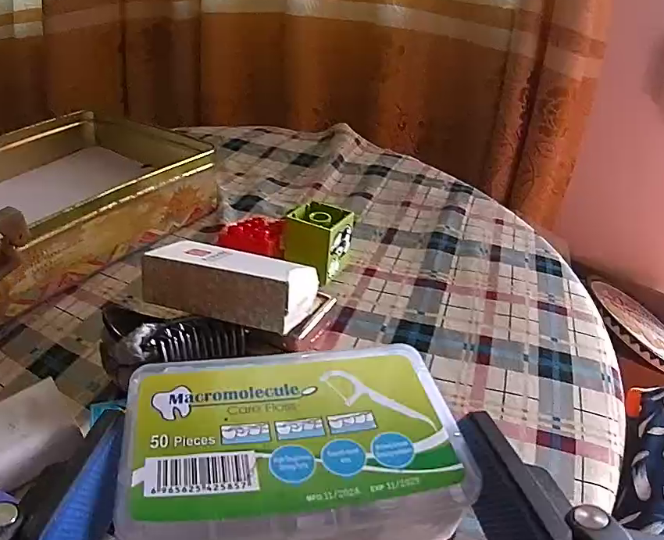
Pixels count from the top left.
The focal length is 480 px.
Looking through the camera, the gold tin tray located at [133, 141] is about 41.6cm away.
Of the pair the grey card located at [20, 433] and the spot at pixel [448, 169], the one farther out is the spot at pixel [448, 169].
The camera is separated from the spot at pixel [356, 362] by 12.0cm.
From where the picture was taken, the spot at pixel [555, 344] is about 25.3cm away.
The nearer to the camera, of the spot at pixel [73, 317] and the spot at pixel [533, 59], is the spot at pixel [73, 317].
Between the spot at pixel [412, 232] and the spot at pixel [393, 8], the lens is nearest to the spot at pixel [412, 232].
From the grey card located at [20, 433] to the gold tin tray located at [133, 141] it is 32.7cm.
